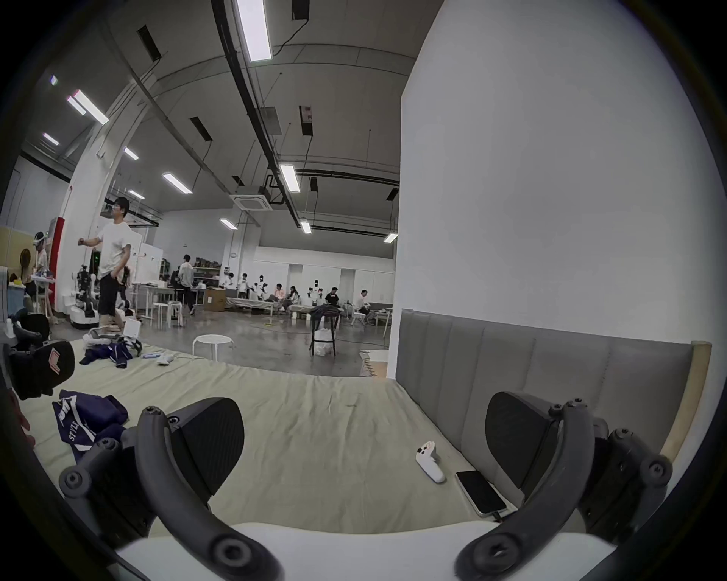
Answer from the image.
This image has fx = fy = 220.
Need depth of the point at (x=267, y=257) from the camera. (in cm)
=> 718.9 centimeters
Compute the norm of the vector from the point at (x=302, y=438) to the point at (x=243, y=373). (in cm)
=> 56.7 centimeters
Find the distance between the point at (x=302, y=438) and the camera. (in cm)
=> 49.9 centimeters
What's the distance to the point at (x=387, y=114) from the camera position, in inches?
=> 158.9 inches
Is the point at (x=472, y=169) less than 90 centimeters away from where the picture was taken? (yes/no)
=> Yes
